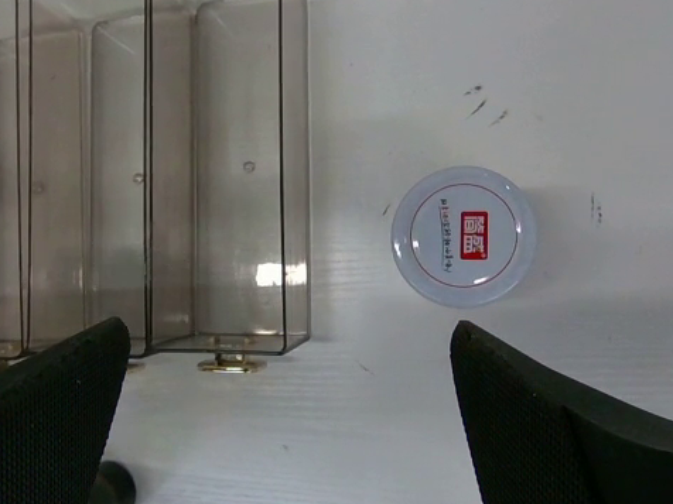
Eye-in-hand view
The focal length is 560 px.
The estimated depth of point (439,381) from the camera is 33 cm.
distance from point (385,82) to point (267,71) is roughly 8 cm
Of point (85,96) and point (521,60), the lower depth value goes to point (521,60).
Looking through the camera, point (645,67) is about 32 cm away.
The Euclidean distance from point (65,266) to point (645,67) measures 38 cm.
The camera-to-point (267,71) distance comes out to 36 cm.
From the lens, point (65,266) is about 38 cm away.
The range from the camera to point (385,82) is 34 cm.
